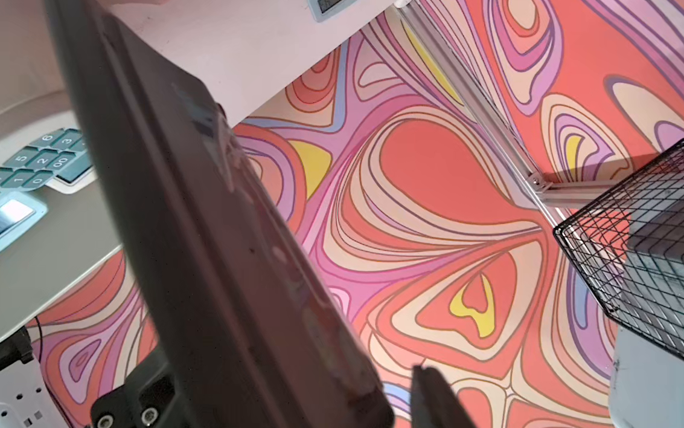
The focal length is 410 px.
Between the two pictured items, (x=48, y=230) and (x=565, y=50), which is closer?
(x=48, y=230)

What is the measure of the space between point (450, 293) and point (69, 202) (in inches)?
25.41

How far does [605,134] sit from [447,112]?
0.306 m

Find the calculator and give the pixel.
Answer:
(227,274)

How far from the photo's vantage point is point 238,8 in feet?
1.397

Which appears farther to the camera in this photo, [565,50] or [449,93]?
[449,93]

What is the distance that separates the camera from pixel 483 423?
0.804m

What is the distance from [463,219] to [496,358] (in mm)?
248

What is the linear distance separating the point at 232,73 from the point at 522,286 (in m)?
0.637

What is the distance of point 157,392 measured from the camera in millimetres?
208

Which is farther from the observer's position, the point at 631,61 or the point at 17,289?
the point at 631,61

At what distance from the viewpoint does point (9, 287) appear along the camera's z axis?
0.371 meters

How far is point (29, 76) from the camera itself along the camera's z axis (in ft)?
0.513

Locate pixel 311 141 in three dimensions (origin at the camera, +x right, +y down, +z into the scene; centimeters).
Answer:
(-6.0, -14.0, 80.1)

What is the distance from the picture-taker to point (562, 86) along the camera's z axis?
0.549 m

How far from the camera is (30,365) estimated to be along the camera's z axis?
50.6 centimetres

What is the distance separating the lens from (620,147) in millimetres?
532

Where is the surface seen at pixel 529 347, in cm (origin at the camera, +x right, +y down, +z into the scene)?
(35.4, 22.8, 79.9)
